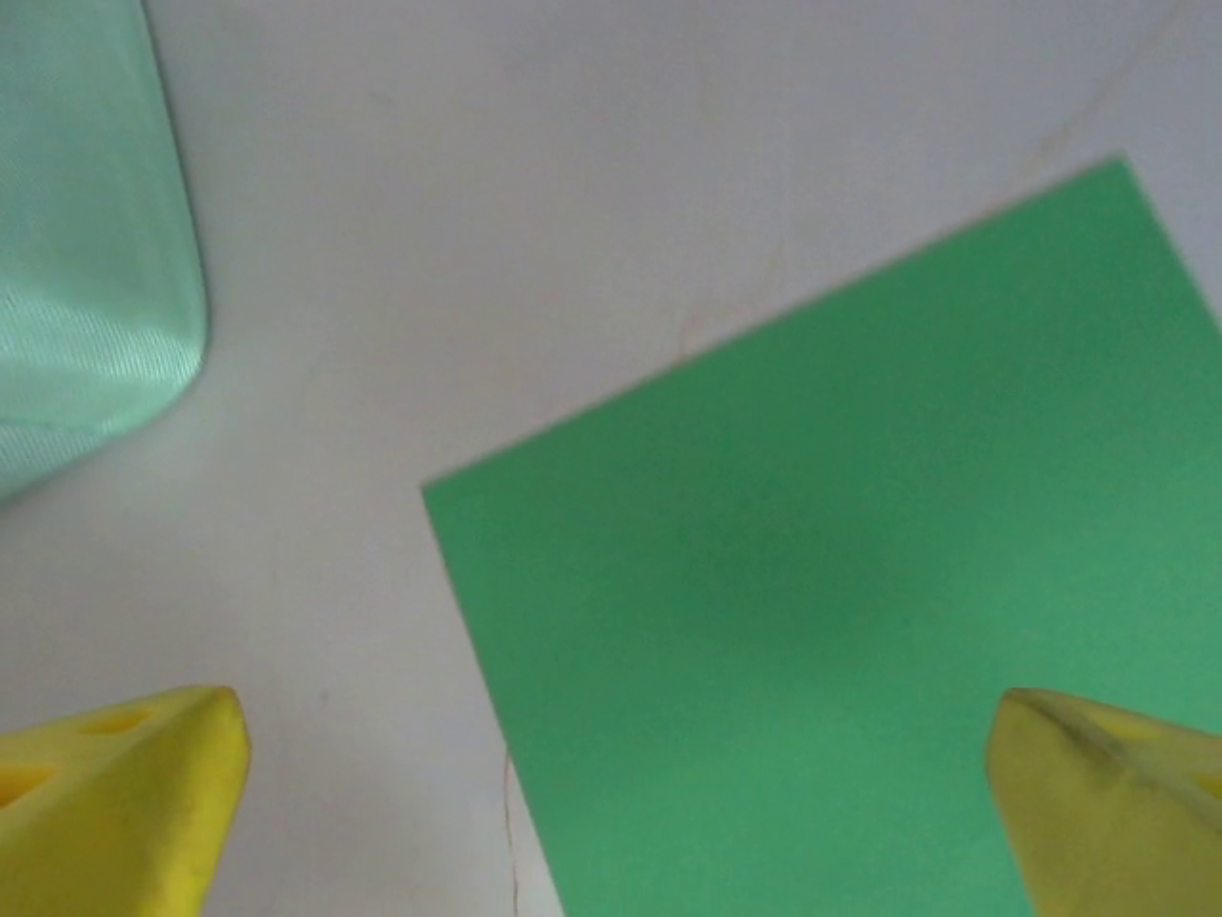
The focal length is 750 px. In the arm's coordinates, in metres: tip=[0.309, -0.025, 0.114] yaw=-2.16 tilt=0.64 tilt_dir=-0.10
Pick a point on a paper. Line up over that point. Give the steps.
Paper: at (821, 669)
Where the gripper would land: (747, 625)
Gap right in the picture ≈ 0.017 m
Gap up in the picture ≈ -0.010 m
Picture right, in the arm's axes = (cos(yaw), sin(yaw)) = (cos(-2.16), sin(-2.16)) = (-0.556, -0.831)
Picture up, in the arm's axes = (-sin(yaw), cos(yaw)) = (0.831, -0.556)
Move = gap right · picture right + gap up · picture up = 0.017 · (-0.556, -0.831) + (-0.010) · (0.831, -0.556) = (-0.018, -0.009) m
Target = tip + move = (0.309, -0.025) + (-0.018, -0.009) = (0.291, -0.034) m
Length of the move = √((-0.018)² + (-0.009)²) = 0.02012 m
Already lined up (within 0.02 m)? 0.02012 ≥ 0.02, so no
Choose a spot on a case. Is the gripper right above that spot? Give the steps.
Case: at (77, 211)
Where the gripper would land: (747, 625)
Gap right in the picture ≈ -0.184 m
Gap up in the picture ≈ 0.114 m
Picture right, in the arm's axes = (cos(yaw), sin(yaw)) = (cos(-2.16), sin(-2.16)) = (-0.556, -0.831)
Picture up, in the arm's axes = (-sin(yaw), cos(yaw)) = (0.831, -0.556)
Move = gap right · picture right + gap up · picture up = -0.184 · (-0.556, -0.831) + 0.114 · (0.831, -0.556) = (0.197, 0.090) m
Target = tip + move = (0.309, -0.025) + (0.197, 0.090) = (0.506, 0.065) m
Length of the move = √(0.197² + 0.090²) = 0.217 m
Lined up (within 0.02 m)? 0.217 ≥ 0.02, so no
